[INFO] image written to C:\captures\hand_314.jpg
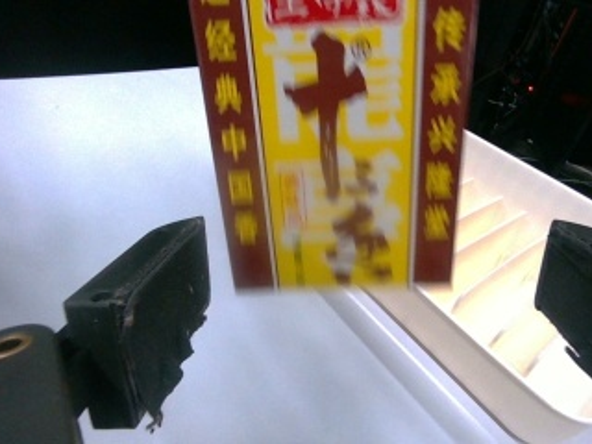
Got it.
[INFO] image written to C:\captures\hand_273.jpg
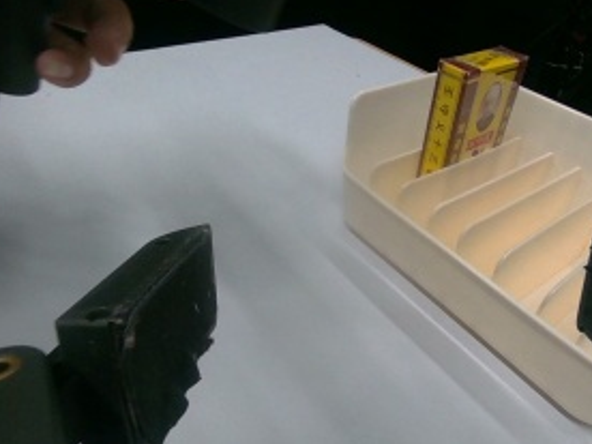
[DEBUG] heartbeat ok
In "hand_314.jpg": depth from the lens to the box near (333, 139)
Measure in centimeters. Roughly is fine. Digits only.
8
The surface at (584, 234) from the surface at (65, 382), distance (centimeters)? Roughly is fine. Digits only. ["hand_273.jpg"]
30
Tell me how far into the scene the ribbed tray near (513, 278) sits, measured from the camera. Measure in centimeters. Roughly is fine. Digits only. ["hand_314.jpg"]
27
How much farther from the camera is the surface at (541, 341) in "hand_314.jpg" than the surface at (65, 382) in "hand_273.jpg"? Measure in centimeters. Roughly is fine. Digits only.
15
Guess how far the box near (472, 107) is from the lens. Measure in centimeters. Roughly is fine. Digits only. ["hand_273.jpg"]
27
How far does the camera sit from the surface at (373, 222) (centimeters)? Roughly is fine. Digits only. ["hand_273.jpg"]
30
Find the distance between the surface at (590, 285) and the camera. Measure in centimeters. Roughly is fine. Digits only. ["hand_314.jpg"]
8
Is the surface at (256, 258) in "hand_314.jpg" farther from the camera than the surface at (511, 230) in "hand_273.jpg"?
no
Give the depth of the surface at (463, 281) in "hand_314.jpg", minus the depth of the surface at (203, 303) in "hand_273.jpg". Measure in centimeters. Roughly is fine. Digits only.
19
